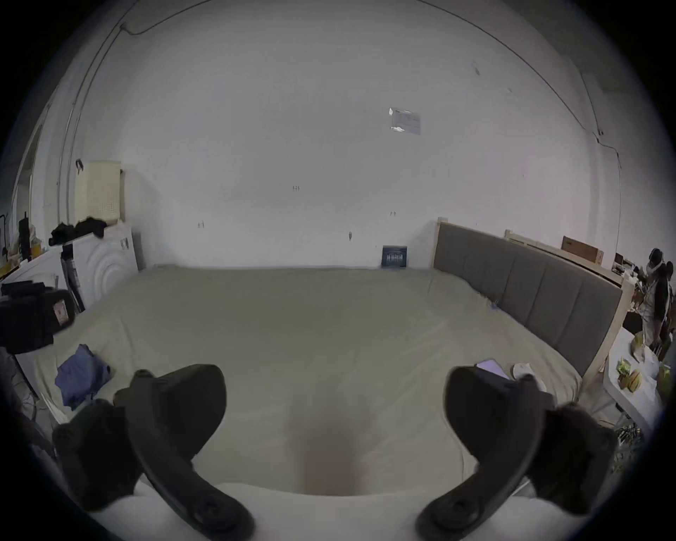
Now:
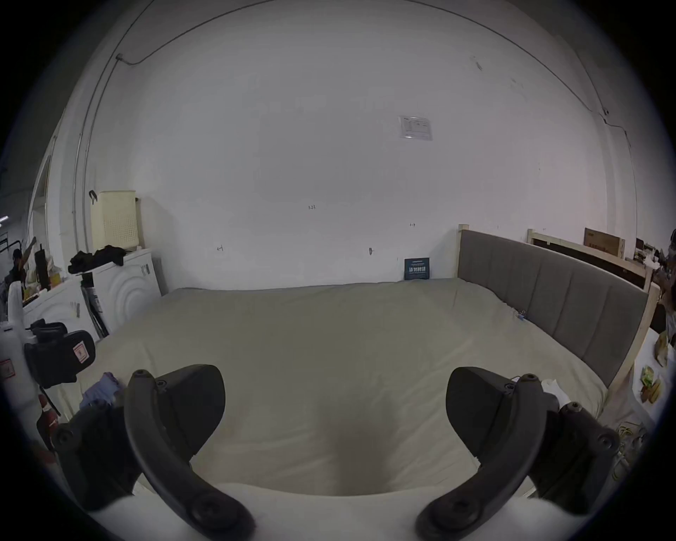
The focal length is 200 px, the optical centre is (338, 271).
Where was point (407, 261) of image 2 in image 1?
[385, 249]
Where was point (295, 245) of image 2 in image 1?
[276, 225]
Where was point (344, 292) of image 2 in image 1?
[322, 274]
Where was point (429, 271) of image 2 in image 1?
[406, 259]
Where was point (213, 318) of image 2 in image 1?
[190, 293]
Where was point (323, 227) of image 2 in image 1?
[305, 209]
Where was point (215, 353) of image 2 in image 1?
[192, 325]
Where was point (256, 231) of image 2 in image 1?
[239, 209]
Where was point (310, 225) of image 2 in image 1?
[293, 207]
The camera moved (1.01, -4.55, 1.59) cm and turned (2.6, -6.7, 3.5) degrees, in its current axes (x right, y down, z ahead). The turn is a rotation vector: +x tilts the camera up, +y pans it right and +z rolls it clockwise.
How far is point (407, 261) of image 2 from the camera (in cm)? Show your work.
Match in image 1: (385, 249)
Lens distortion: small
With the camera's turn undone = (385, 249) rotated by (-2.6, 6.7, -3.5) degrees = (409, 254)
Parallax in y = 254 - 261 = -7 px, too small to triangulate
Depth by eye: about 122.7 cm
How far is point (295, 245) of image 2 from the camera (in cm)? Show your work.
Match in image 1: (276, 225)
Lens distortion: small
With the camera's turn undone = (276, 225) rotated by (-2.6, 6.7, -3.5) degrees = (299, 239)
Parallax in y = 239 - 245 = -6 px, too small to triangulate
Depth by eye: about 118.4 cm
